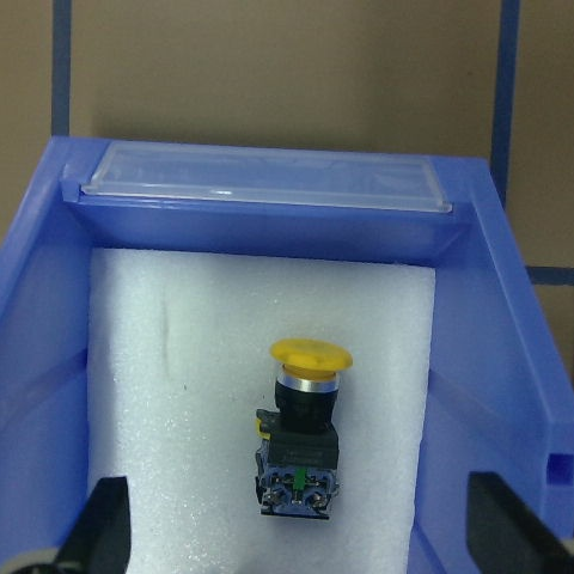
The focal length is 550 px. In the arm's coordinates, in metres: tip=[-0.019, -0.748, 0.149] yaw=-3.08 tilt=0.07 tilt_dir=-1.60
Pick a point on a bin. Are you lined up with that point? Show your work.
Bin: at (504, 415)
Going straight down, the gripper lands at: (278, 405)
Error right in the image ≈ 0.079 m
Error up in the image ≈ 0.009 m
Image right, in the arm's axes = (cos(yaw), sin(yaw)) = (cos(-3.08), sin(-3.08)) = (-0.998, -0.062)
Image up, in the arm's axes = (-sin(yaw), cos(yaw)) = (0.062, -0.998)
Move = error right × image right + error up × image up = 0.079 × (-0.998, -0.062) + 0.009 × (0.062, -0.998) = (-0.078, -0.014) m
New position = tip + move = (-0.019, -0.748) + (-0.078, -0.014) = (-0.097, -0.762) m
Length of the move = √((-0.078)² + (-0.014)²) = 0.079 m
Lined up (within 0.02 m)? 0.079 ≥ 0.02, so no
